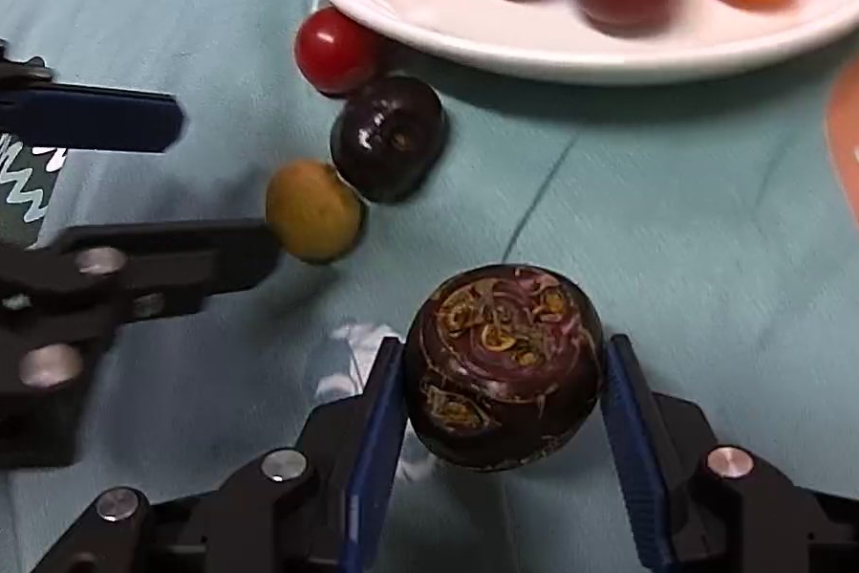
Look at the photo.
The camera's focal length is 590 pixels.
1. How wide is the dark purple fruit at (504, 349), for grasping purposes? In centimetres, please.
3.8 centimeters
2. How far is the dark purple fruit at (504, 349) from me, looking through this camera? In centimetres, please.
10.7 centimeters
